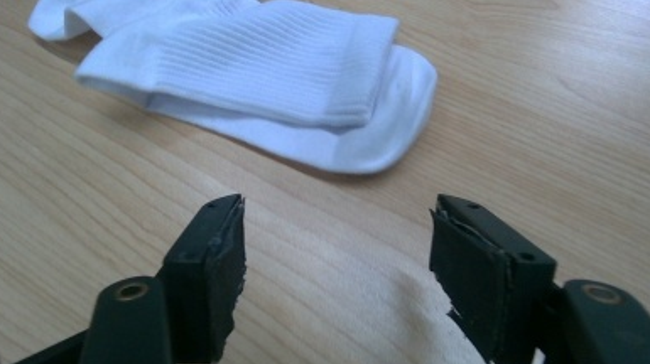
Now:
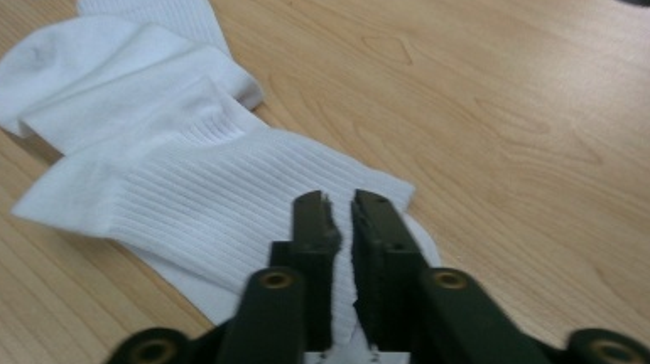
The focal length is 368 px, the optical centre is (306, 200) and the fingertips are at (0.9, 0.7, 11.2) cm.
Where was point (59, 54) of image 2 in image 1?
out of view
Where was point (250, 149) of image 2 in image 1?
[260, 11]
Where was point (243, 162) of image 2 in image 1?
[256, 20]
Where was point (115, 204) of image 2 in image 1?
[157, 65]
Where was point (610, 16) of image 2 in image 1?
out of view
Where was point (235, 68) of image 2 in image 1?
out of view
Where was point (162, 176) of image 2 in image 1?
[192, 37]
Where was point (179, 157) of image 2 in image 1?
[203, 22]
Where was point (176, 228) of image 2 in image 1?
[209, 78]
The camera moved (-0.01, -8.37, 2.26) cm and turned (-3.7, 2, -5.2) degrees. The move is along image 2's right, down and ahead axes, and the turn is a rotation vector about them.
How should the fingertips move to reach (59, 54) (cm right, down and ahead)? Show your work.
Same point in image 1: out of view, so can't triangulate
Depth ≈ 19.1 cm
Right of the camera = (x - centre x) × depth / focal length = (59 - 306) × 19.1 / 368 = -12.8 cm
Down from the camera = (y - centre y) × depth / focal length = (54 - 200) × 19.1 / 368 = -7.6 cm
From the fingertips = (right, down, depth) - fingertips = (-12.8, -7.6, 19.1) - (0.9, 0.7, 11.2) = (-13.7, -8.3, 7.9) cm
Would closing now pinch that exact spot? no
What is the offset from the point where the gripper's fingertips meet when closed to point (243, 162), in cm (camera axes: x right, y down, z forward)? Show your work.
Same point in image 1: (256, 20)
Lens distortion: small
Corrected for the turn = (256, 20) rotated by (3.7, -2, 5.2) degrees = (259, -16)
Shift in y = -16 - 162 = -178 px
Pixels from centre = -16 - 200 = -216 px
Depth = (focal length × move down - pixels from centre × move ahead) / shift = (368 × (-8.37) - (-216) × 2.26) / (-178) = (-3080.16 - (-488.16)) / (-178) = -2592 / (-178) = 14.6 cm
Right of the camera = (x - centre x) × depth / focal length = (243 - 306) × 14.6 / 368 = -2.5 cm
Down from the camera = (y - centre y) × depth / focal length = (162 - 200) × 14.6 / 368 = -1.5 cm
From the fingertips = (right, down, depth) - fingertips = (-2.5, -1.5, 14.6) - (0.9, 0.7, 11.2) = (-3.4, -2.2, 3.4) cm
Would closing now pinch that exact spot? no
